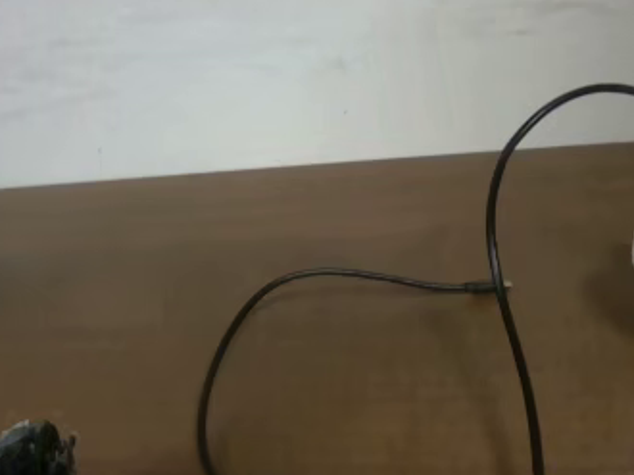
**Question:** If the charger at pixel <515, 364> slid straight away from the gripper, which way would it move across this image, right or left?
**Answer:** right

**Question:** If the charger at pixel <515, 364> switched sides relative to the gripper, would it end up on the camera's right?
**Answer:** no

